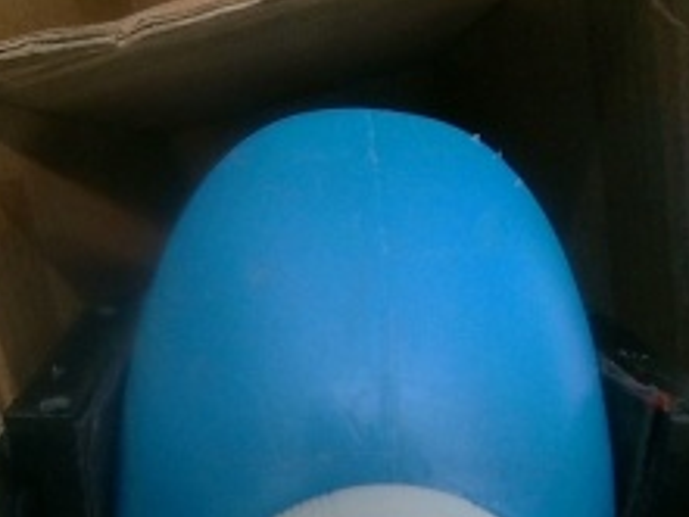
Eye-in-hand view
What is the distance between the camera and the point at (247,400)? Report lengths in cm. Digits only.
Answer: 7
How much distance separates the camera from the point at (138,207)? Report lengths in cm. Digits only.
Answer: 18
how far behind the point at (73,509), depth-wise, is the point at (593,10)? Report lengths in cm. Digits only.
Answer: 4
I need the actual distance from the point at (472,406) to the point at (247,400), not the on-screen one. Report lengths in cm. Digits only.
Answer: 2
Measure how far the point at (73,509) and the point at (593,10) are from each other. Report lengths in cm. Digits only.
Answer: 10
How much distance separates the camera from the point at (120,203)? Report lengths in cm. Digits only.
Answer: 16
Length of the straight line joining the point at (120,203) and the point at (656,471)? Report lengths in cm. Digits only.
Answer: 13
